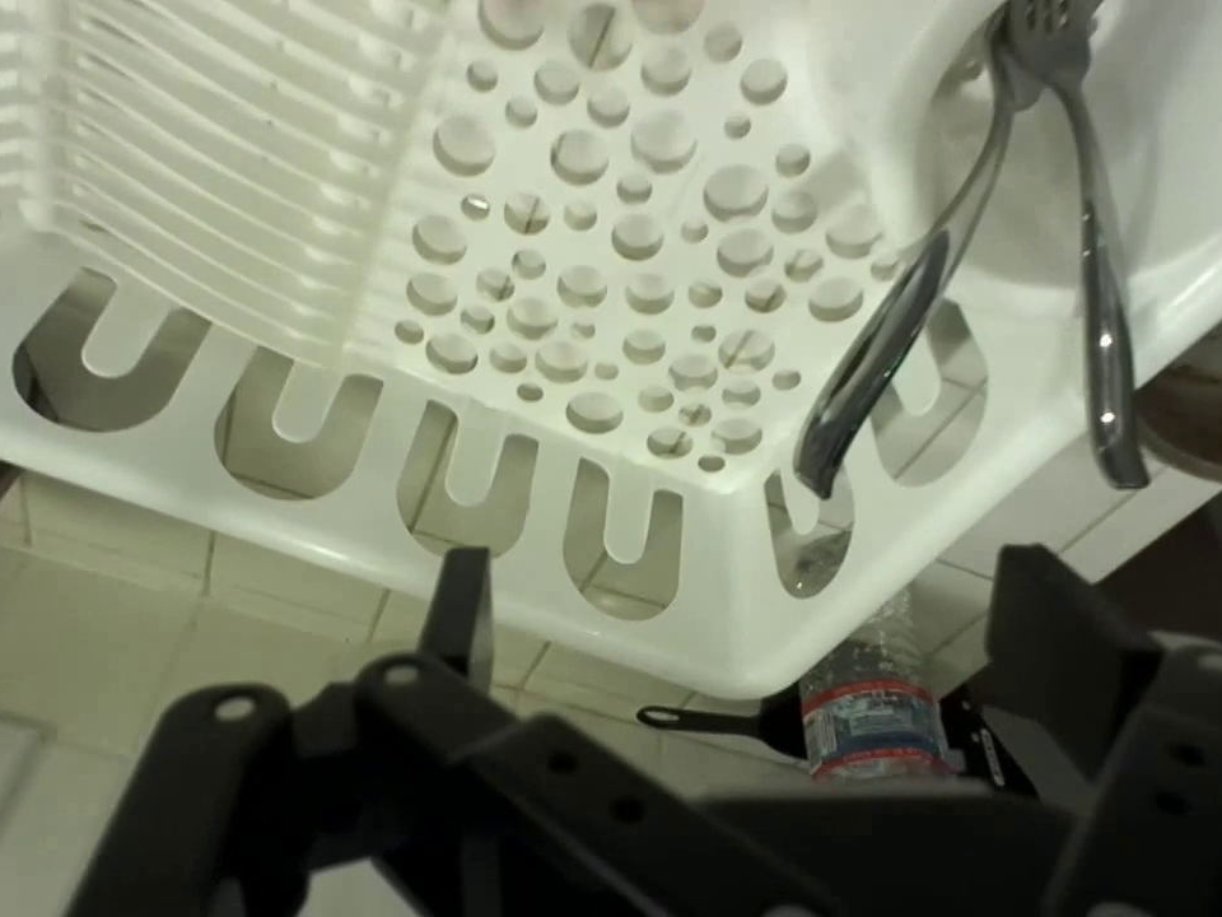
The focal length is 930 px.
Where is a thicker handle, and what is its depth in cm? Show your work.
Pixel: (1111, 415)
Edges: (1075, 85), (1122, 488)
Apparent size = sqrt((1122 - 1075)^2 + (488 - 85)^2) = 406 px
True size ≈ 11.6 cm
Distance = focal length * true size / apparent size = 930 * 11.6 / 406 = 26.6 cm
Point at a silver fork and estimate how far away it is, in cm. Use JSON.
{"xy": [1055, 42], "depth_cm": 27.0}
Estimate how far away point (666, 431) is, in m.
0.471
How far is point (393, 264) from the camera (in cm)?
41.5
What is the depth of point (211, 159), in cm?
38.3
